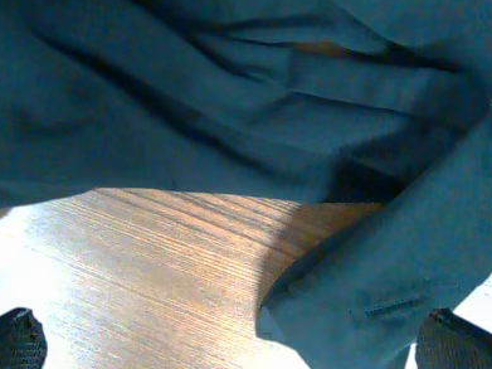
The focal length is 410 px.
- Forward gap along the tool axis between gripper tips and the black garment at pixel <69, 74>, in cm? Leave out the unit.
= 22.9
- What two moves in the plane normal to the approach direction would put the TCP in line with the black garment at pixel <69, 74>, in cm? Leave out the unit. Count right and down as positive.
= [-11.8, -1.9]
